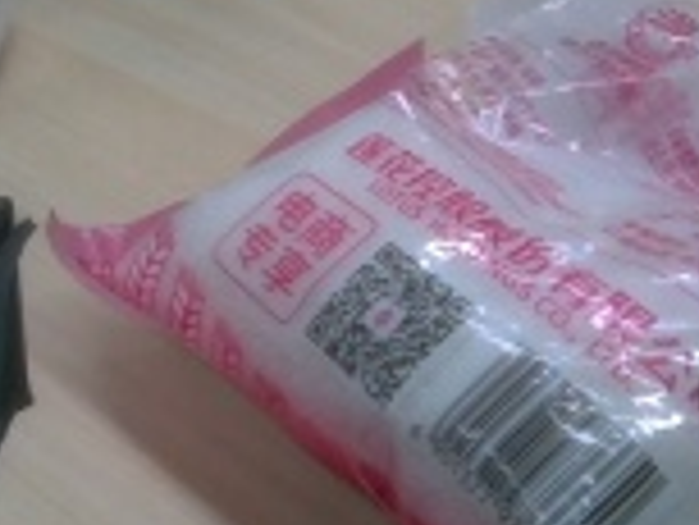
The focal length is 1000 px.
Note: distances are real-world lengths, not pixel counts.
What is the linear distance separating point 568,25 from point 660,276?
0.083m

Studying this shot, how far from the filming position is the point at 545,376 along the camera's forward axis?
0.147m

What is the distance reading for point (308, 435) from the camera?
0.170 m

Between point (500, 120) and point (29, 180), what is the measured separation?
12.0 centimetres

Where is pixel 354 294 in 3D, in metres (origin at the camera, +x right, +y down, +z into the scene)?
(0.000, 0.005, 0.164)

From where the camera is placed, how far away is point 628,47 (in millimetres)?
217

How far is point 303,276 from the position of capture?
0.559 ft

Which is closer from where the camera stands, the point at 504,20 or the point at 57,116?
the point at 504,20

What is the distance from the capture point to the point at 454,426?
0.480 feet

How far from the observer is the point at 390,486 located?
0.157 metres

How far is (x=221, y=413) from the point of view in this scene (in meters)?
0.201

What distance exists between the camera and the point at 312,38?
0.289 metres

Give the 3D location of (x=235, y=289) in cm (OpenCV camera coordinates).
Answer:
(-2.1, 0.5, 17.7)

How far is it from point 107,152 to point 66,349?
6.4 cm

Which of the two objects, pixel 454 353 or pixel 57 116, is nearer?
pixel 454 353

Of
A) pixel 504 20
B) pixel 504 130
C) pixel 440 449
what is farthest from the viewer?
pixel 504 20

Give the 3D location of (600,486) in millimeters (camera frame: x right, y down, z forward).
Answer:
(34, 30, 141)

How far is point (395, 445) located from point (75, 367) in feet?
0.279

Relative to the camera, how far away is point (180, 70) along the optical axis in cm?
27.9

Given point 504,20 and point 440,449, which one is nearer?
point 440,449

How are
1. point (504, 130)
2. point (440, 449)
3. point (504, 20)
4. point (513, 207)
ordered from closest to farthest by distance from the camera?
point (440, 449) → point (513, 207) → point (504, 130) → point (504, 20)

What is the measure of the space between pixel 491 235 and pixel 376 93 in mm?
58

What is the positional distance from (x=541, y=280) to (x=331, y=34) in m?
0.156
